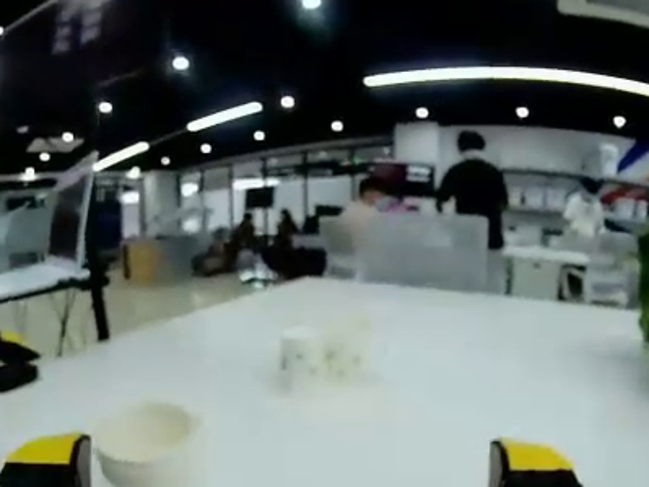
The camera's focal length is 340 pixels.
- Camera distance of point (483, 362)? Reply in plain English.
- Depth: 0.53 meters.
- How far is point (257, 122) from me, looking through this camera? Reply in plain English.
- Around 5.49 meters.
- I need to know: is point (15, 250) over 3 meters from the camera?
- Yep.
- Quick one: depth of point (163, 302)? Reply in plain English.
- I'd estimate 4.08 meters.
